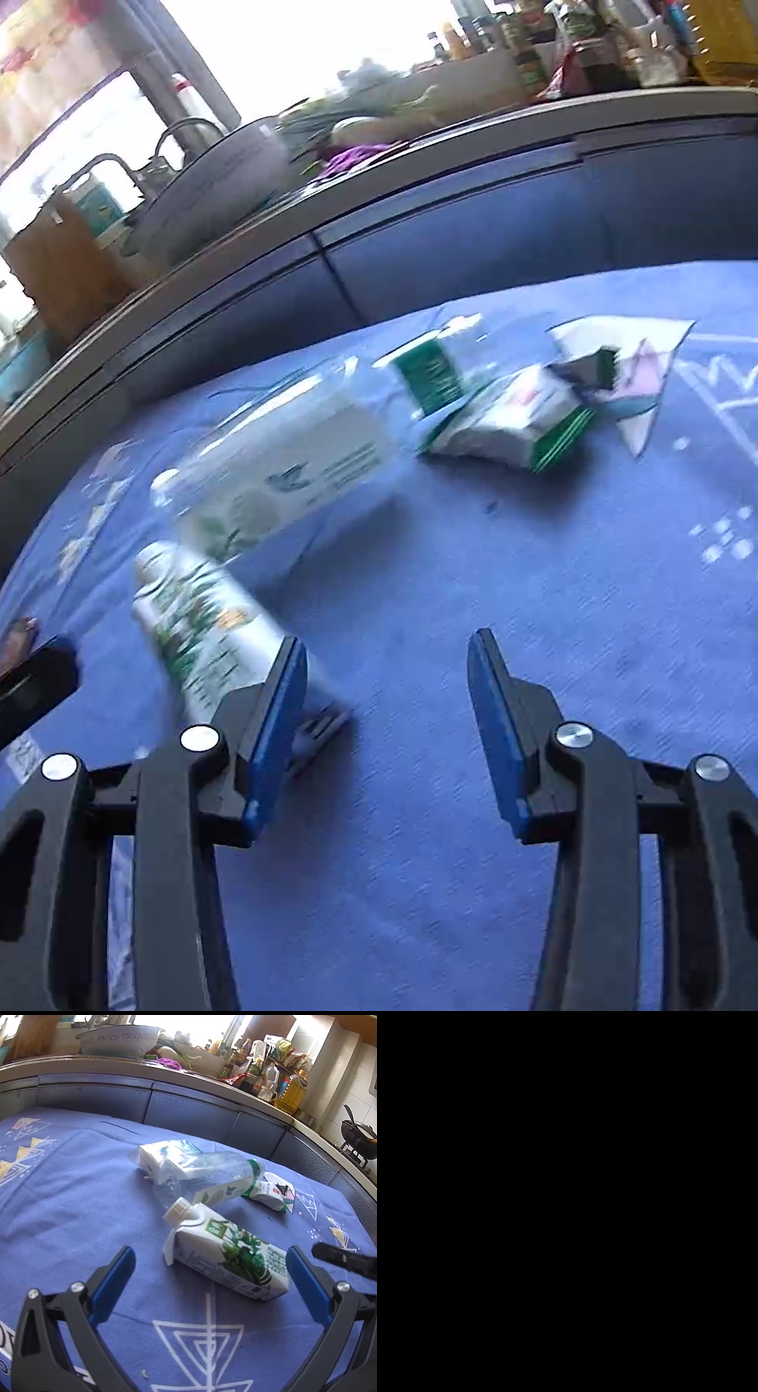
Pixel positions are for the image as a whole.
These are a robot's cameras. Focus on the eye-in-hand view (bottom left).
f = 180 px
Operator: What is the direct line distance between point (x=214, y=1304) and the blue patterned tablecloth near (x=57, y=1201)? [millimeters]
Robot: ~202 millimeters
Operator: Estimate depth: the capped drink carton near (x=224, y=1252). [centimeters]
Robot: ~14.4 centimeters
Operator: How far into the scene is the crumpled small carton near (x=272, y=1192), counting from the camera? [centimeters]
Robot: ~28.4 centimeters
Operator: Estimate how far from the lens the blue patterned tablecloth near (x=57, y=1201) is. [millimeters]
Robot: ~175 millimeters
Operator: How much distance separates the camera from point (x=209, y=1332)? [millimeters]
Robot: ~133 millimeters
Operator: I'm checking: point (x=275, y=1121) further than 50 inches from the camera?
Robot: Nope
